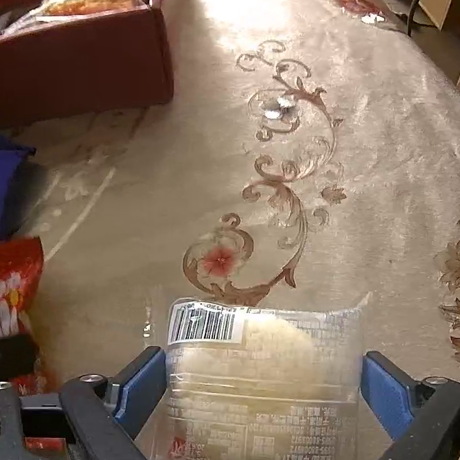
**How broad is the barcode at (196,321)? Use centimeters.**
1.2 cm

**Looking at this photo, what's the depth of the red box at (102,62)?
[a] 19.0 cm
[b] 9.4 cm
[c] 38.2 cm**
[a]

